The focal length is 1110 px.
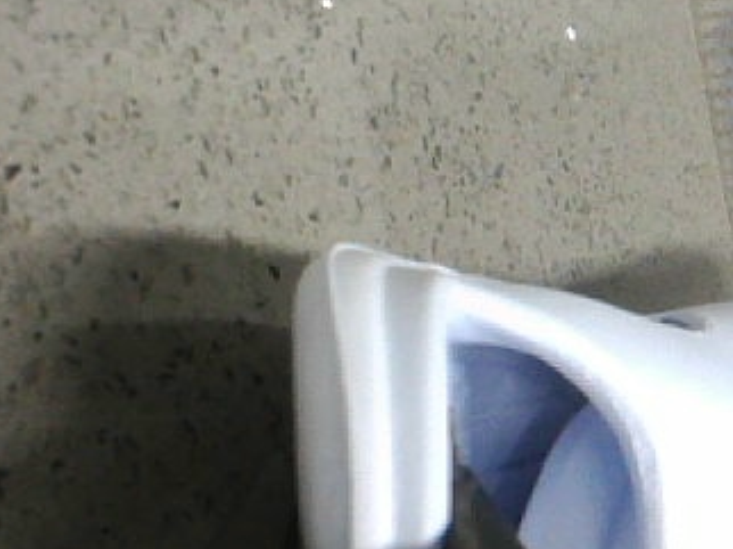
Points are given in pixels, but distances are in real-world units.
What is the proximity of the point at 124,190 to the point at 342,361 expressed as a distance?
50mm

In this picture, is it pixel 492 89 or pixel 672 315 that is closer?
pixel 672 315

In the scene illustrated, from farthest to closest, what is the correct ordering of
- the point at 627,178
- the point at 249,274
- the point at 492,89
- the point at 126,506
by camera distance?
the point at 627,178 → the point at 492,89 → the point at 249,274 → the point at 126,506

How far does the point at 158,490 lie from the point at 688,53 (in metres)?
0.278

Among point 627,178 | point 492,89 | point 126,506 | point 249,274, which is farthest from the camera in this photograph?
point 627,178

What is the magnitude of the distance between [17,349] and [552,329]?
67mm

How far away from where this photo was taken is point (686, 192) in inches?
13.50

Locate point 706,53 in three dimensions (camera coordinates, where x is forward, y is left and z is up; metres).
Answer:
(0.386, -0.117, 0.076)

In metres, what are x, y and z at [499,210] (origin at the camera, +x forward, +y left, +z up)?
(0.239, -0.029, 0.014)

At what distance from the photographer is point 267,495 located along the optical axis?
0.366ft

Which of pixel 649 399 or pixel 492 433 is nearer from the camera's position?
pixel 649 399

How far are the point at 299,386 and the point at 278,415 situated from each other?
0.049 metres

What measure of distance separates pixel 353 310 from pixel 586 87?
186 millimetres

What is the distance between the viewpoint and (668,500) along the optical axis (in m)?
0.147

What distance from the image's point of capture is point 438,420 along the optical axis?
11.5 cm

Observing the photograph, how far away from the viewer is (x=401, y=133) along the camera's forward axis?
21.2 centimetres

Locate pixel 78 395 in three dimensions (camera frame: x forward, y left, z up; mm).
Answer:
(138, 36, -15)

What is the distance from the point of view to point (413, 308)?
126 millimetres

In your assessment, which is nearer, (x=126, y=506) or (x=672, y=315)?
(x=126, y=506)

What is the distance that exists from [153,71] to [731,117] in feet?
0.945

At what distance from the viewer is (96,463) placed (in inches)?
5.46

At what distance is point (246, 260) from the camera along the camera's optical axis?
169mm

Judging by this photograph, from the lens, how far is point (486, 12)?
0.251 m
